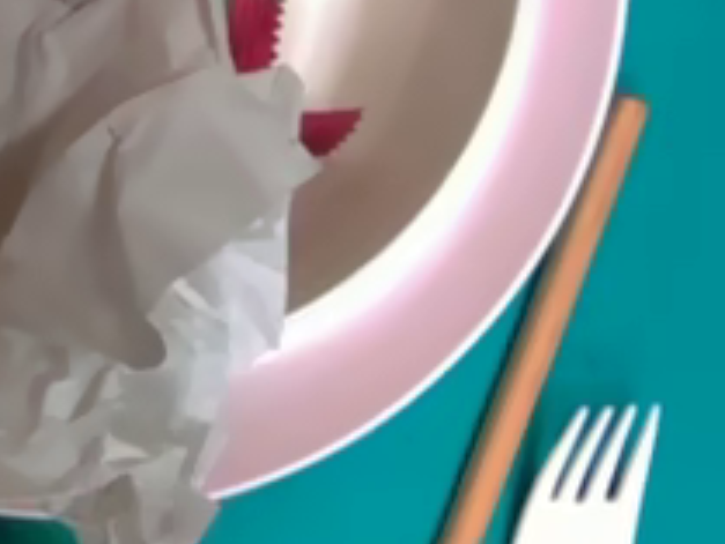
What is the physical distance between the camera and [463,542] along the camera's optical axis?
0.23 m

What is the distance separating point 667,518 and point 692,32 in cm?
9.8

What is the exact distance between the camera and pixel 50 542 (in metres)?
0.21

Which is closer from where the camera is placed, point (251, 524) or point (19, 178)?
point (19, 178)

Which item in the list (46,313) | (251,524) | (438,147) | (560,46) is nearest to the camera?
(46,313)

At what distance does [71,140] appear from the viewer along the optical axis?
0.436ft

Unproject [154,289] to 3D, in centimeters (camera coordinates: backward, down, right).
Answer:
(-12.0, 0.2, -2.2)

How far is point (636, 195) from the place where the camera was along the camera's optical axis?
235mm

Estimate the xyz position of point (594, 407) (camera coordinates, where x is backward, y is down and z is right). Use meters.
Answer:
(-0.241, 0.027, 0.044)

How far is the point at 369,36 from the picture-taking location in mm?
202

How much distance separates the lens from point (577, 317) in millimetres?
237

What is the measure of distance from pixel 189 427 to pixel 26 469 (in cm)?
2.0

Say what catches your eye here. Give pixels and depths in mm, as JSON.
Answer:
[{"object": "crumpled napkin", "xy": [26, 220], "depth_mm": 125}, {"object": "chopstick", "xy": [525, 393], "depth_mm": 231}]

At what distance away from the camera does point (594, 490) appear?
0.24 m

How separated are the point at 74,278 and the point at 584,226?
128 mm

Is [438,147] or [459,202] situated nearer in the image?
[438,147]

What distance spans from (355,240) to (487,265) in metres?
0.04

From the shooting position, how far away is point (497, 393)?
233mm
